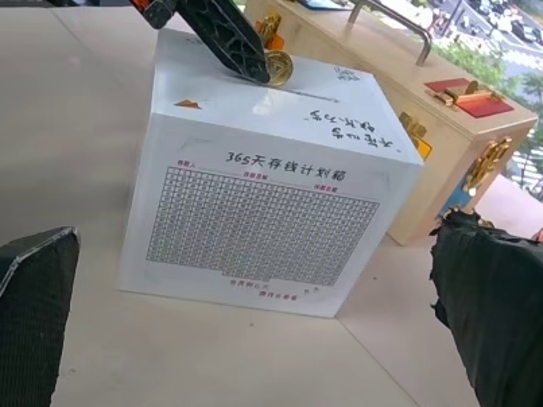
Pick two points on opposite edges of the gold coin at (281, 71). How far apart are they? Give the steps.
Real size: about 2.4 cm
Edge pixels: (278, 50), (283, 84)
Size in the image = sqrt((283 - 278)^2 + (84 - 50)^2) = 34 px
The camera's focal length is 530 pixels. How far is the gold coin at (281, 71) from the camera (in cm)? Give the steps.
Distance = focal length * real size / size in the image = 530 * 2.4 / 34 = 37.4 cm
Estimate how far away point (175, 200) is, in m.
0.32
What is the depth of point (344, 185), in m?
0.32
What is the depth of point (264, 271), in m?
0.36
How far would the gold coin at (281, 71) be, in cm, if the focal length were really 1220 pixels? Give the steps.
Distance = focal length * real size / size in the image = 1220 * 2.4 / 34 = 86.1 cm
